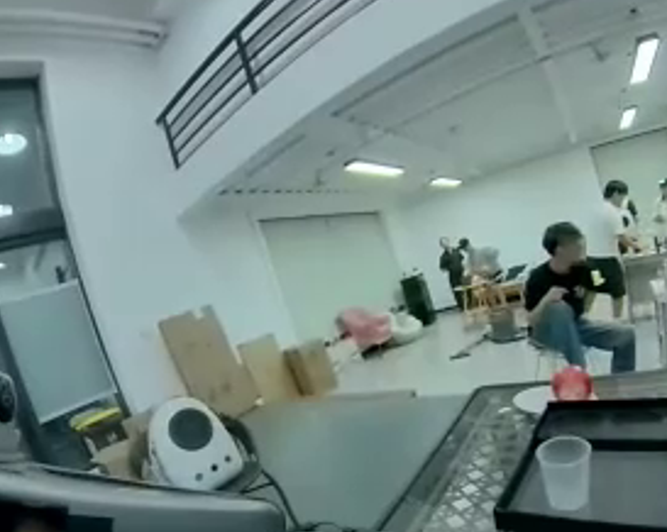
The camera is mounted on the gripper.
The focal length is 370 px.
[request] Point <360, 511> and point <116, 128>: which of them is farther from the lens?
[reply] point <116, 128>
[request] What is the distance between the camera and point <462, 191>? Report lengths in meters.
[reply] about 6.08 metres
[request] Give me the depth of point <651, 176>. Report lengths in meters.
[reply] about 4.54 metres
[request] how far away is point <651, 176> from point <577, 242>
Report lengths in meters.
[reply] about 4.29 metres
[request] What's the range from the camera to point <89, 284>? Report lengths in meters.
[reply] about 3.29 metres
